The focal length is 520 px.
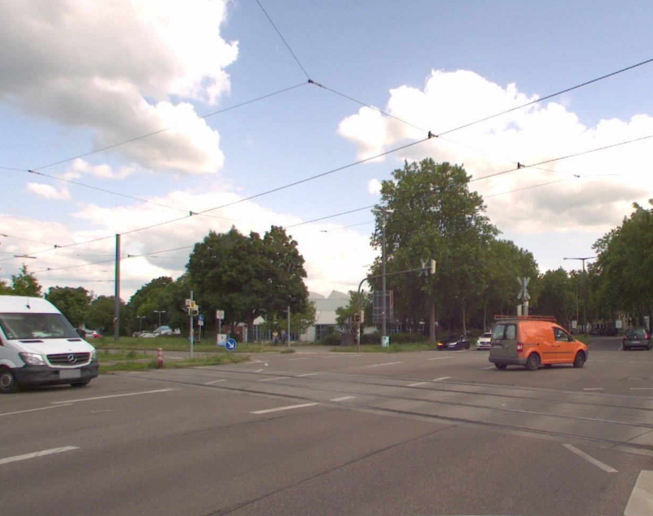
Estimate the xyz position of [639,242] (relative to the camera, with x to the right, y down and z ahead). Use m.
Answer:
(27.59, -1.67, 41.21)

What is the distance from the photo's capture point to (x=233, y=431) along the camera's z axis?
7.86 meters

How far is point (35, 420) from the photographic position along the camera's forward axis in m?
9.80

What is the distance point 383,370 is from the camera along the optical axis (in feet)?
62.5

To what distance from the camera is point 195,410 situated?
1012 cm

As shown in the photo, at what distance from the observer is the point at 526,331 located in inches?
665

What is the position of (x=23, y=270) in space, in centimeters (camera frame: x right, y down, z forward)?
(-2234, 133, 4702)

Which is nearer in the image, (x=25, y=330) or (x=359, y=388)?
(x=359, y=388)

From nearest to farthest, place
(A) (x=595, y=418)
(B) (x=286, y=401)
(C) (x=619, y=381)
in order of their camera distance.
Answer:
(A) (x=595, y=418) < (B) (x=286, y=401) < (C) (x=619, y=381)

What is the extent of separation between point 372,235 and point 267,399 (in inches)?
1717

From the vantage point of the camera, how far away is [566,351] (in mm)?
17537

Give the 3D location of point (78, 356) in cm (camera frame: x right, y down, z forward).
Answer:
(-639, 271, 1576)

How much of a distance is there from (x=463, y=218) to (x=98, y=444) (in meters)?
43.4

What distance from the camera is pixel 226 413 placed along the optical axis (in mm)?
9575

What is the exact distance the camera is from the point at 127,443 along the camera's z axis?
24.5ft

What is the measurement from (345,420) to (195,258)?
51.3 m

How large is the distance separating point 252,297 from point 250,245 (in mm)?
5454

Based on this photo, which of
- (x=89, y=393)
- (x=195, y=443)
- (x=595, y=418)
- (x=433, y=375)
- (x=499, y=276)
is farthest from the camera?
(x=499, y=276)

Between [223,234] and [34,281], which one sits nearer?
[34,281]

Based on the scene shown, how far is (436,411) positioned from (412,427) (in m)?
1.83

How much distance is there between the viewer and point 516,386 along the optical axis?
504 inches

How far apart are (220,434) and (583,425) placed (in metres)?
5.39

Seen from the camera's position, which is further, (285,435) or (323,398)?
(323,398)
